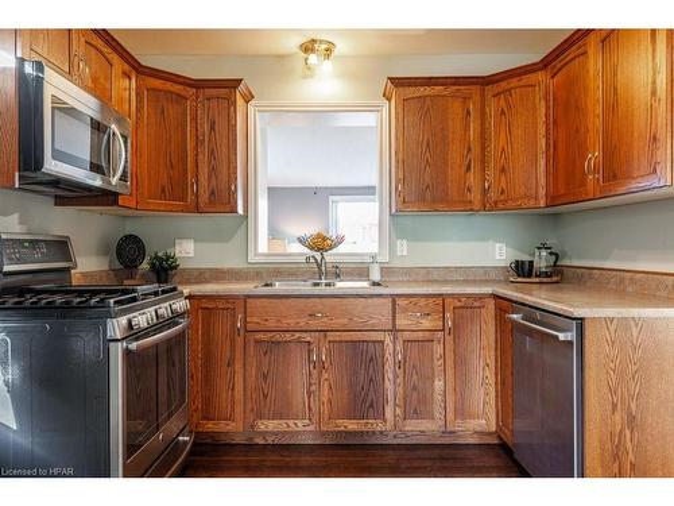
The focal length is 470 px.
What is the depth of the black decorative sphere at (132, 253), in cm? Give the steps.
Edges: (130, 233), (130, 269)
True size ≈ 22.4 cm
Size in pixels = 269 − 233 = 36 px
Distance from the camera = focal length × true size / size in pixels = 470 × 22.4 / 36 = 292.4 cm
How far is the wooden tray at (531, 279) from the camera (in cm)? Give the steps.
Edges: (509, 280), (561, 279)
True size ≈ 30.9 cm
Size in pixels = √((561 − 509)² + (280 − 279)²) = 52 px
Distance from the camera = focal length × true size / size in pixels = 470 × 30.9 / 52 = 279.3 cm
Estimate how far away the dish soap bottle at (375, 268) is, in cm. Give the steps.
Edges: (374, 254), (375, 283)
True size ≈ 18.2 cm
Size in pixels = √((375 − 374)² + (283 − 254)²) = 29 px
Distance from the camera = focal length × true size / size in pixels = 470 × 18.2 / 29 = 295.0 cm
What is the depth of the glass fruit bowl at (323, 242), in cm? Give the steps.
Edges: (297, 238), (342, 243)
True size ≈ 29.1 cm
Size in pixels = √((342 − 297)² + (243 − 238)²) = 45 px
Distance from the camera = focal length × true size / size in pixels = 470 × 29.1 / 45 = 303.9 cm
